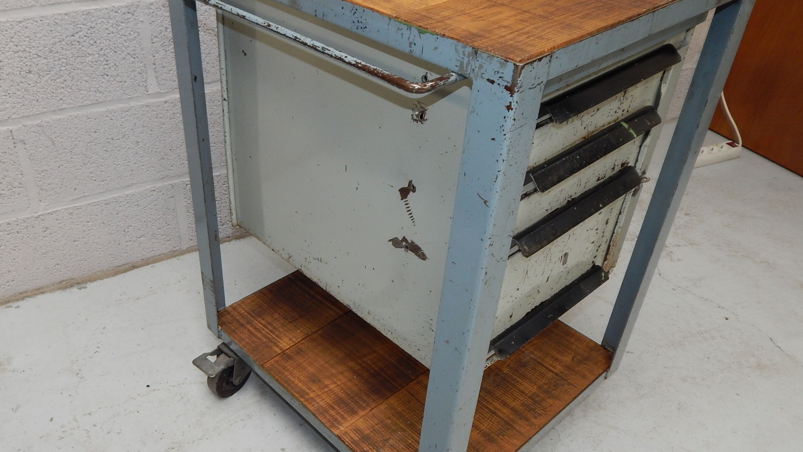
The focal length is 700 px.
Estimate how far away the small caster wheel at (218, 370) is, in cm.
130.6
